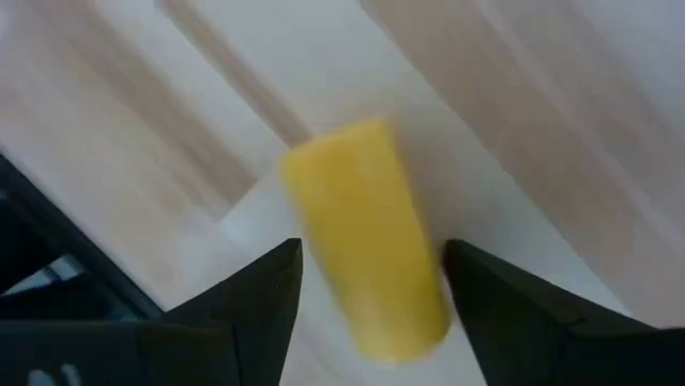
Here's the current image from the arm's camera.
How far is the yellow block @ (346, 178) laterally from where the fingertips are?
left: 1.1 centimeters
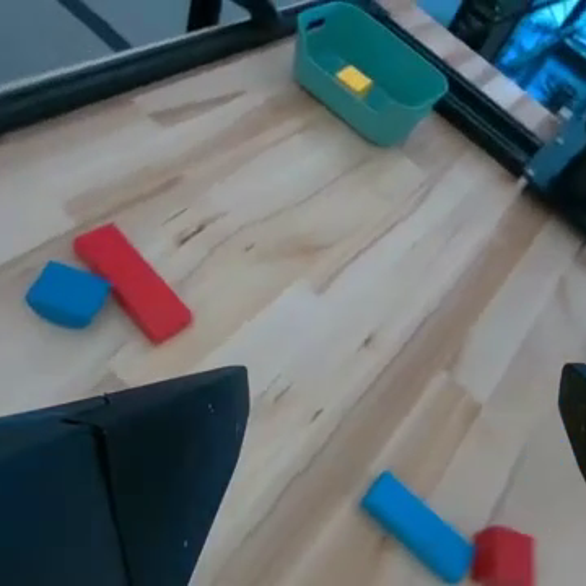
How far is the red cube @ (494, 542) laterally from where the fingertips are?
right: 7.6 centimeters
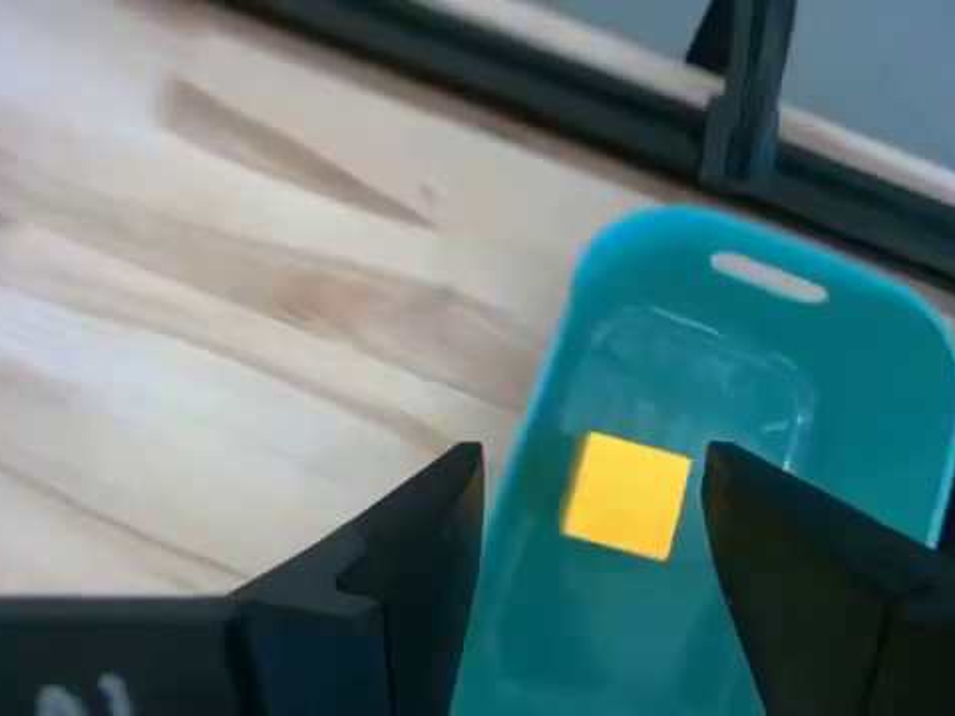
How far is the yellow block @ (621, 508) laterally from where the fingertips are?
right: 1.3 centimeters
